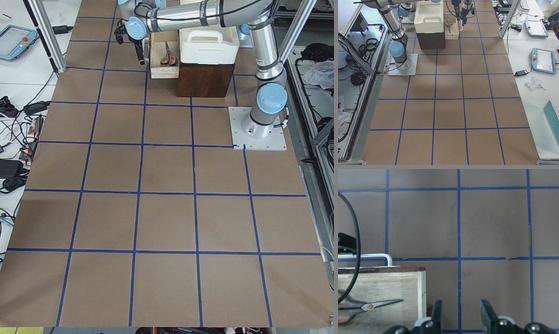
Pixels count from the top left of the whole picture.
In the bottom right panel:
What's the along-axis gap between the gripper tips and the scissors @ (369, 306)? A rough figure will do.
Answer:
19 cm
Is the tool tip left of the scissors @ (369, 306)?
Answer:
Nope
